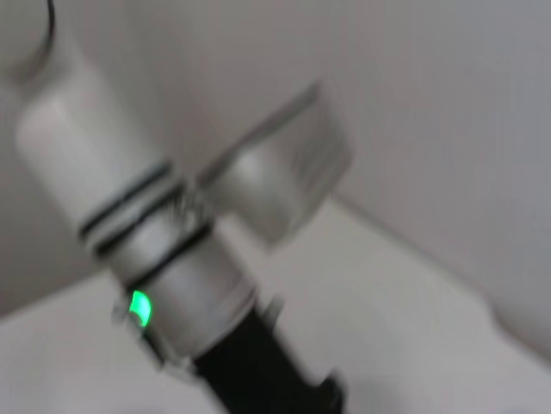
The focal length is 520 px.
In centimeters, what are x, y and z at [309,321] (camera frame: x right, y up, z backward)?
(3.2, -12.9, -59.4)

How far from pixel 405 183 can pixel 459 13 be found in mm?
209

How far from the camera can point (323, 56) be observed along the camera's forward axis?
0.604 meters

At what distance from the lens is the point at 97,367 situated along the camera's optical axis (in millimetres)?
591

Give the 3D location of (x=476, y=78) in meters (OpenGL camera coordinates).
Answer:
(0.163, 0.108, -0.439)

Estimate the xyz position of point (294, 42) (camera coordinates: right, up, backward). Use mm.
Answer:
(15, 203, -642)

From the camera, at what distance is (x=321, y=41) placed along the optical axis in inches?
23.44

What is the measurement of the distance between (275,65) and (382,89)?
0.206m

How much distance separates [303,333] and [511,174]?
0.274 meters

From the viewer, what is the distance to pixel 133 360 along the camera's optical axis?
590 millimetres

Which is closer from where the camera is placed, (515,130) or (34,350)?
(515,130)

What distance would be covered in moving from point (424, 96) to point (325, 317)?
10.38 inches

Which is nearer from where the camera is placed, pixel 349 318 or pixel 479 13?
pixel 479 13

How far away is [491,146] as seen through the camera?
0.458 meters

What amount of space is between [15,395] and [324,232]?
16.45 inches

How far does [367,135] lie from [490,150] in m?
0.170

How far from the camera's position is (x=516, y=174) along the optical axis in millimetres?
448

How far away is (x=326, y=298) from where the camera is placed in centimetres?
61.7

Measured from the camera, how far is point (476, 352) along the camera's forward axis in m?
0.515

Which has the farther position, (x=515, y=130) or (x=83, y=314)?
(x=83, y=314)

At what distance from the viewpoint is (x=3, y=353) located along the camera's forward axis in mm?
645
